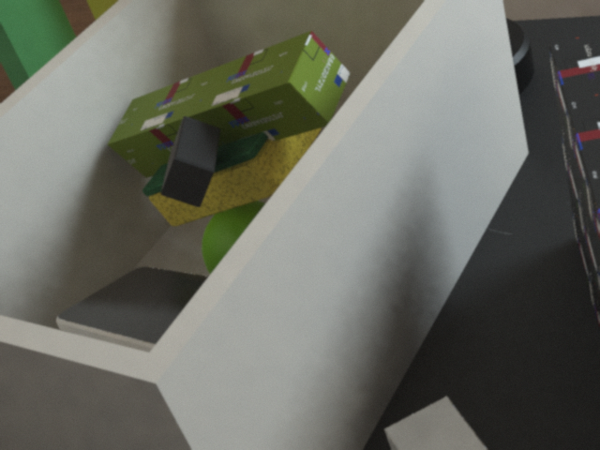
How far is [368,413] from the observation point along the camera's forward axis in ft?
1.854

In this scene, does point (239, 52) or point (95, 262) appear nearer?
point (95, 262)

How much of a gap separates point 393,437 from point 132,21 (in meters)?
0.365

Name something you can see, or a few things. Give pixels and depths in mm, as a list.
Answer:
- box [237, 101]: 608 mm

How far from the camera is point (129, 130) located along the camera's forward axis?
69.0 centimetres

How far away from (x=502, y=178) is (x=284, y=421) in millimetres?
283

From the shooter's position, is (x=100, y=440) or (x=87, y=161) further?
(x=87, y=161)

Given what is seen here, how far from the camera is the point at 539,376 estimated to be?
56.9cm

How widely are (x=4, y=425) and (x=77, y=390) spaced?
0.102 meters

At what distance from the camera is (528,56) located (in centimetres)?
78.4

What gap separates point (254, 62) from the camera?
0.624m

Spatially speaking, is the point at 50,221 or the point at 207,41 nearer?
the point at 50,221

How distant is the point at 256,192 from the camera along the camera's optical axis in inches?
24.99

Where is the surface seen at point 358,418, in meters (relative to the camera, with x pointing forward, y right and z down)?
(0.555, 0.033, 0.108)

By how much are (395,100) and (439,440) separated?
18.4 cm

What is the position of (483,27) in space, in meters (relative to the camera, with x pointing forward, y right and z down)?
(0.635, 0.117, -0.126)

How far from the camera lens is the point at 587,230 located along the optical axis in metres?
0.527

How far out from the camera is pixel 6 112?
63.2 centimetres
